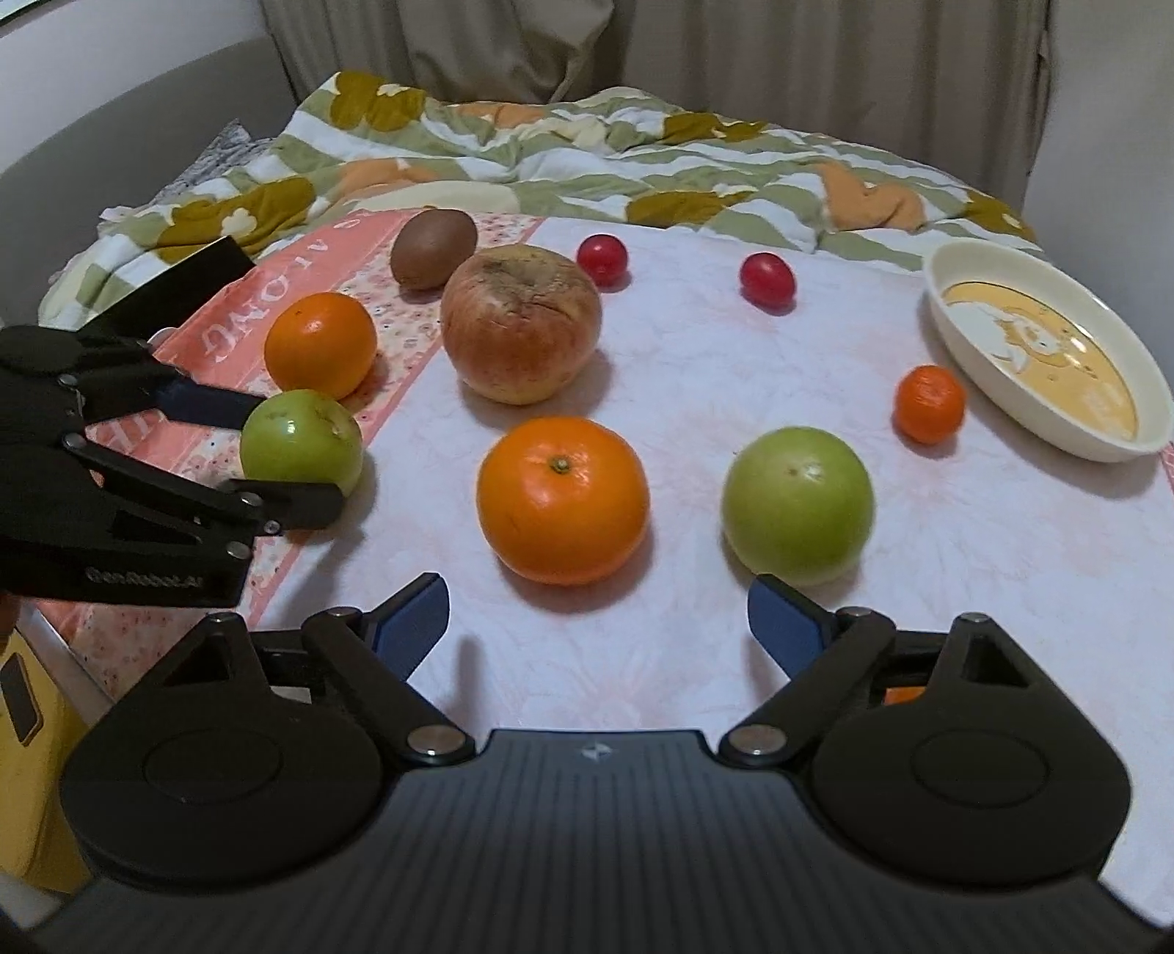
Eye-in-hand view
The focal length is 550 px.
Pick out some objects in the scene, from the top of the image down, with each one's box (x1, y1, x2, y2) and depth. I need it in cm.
grey curtain: [263, 0, 1049, 207], 93.0 cm
green patterned blanket: [40, 73, 1038, 328], 91.8 cm
brown kiwi: [390, 208, 478, 291], 29.9 cm
small red fruit: [576, 234, 628, 288], 29.8 cm
small red fruit: [740, 252, 796, 310], 28.4 cm
orange fruit: [264, 292, 377, 400], 23.0 cm
orange fruit: [893, 365, 966, 445], 21.0 cm
orange fruit: [476, 418, 649, 586], 16.5 cm

